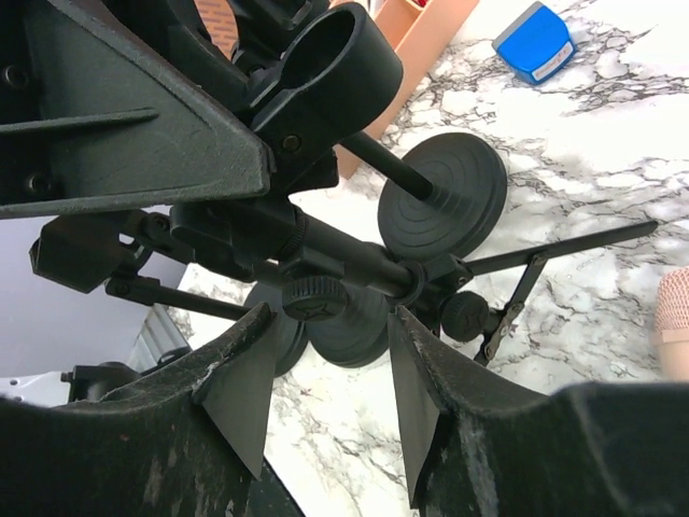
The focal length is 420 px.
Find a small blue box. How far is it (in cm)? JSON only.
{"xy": [536, 45], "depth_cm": 29.9}
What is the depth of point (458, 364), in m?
0.091
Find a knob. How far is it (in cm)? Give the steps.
Pixel: (312, 298)
Opposite edges: (282, 298), (347, 298)
Apparent size = 347 - 282 = 65 px
Actual size ≈ 2.2 cm
Distance from the camera = focal length × actual size / apparent size = 420 × 2.2 / 65 = 14.2 cm
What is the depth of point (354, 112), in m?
0.108
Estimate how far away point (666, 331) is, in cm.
17.7
